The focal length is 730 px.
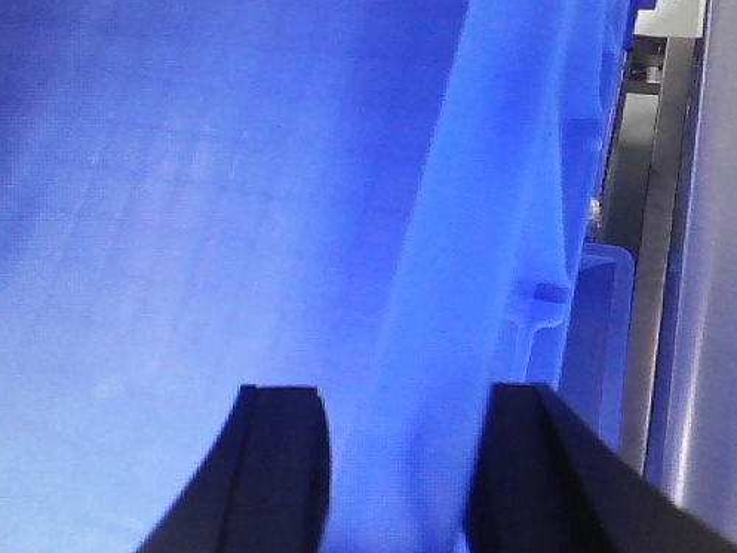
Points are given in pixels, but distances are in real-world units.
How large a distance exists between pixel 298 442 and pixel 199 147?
23.1cm

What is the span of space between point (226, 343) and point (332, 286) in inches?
1.74

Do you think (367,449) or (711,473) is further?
(711,473)

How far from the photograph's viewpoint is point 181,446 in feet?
0.863

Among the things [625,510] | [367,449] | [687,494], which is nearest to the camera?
[625,510]

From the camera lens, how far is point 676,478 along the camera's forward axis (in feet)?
0.891

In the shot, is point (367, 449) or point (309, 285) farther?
point (309, 285)

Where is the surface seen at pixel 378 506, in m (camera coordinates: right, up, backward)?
(0.001, -0.030, -0.099)

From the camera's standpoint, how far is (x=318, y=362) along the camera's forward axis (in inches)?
10.53

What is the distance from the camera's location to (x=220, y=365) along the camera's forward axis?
26.8cm

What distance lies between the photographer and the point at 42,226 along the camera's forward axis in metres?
0.314

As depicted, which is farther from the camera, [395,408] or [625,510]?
[395,408]

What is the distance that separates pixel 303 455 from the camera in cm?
9.0

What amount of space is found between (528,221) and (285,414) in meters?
0.051

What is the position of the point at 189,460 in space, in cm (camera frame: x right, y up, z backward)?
(-6.3, -6.4, -26.2)

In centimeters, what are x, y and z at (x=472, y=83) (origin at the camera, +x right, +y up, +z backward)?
(1.9, 3.5, -13.0)

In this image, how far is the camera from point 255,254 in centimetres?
28.3

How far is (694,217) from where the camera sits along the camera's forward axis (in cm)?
32.4

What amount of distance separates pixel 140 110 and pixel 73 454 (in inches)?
5.68

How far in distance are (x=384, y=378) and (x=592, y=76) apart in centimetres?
14.6

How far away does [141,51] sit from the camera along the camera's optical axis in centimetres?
32.8

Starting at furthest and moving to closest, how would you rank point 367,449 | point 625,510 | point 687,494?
point 687,494 → point 367,449 → point 625,510
